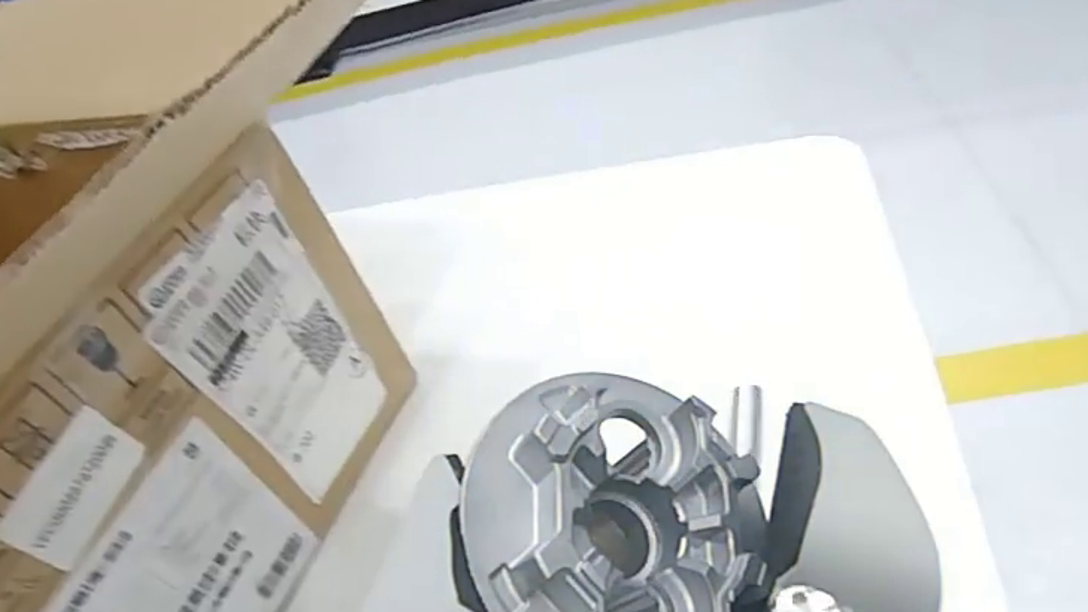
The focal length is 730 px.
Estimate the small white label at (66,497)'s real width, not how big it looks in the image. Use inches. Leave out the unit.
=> 1.1
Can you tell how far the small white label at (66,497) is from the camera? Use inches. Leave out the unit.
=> 9.2
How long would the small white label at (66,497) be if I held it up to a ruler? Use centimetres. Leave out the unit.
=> 4.8
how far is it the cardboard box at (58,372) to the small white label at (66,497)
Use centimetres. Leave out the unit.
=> 4.2
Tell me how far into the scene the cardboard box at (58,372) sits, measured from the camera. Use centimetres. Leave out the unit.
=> 22.7
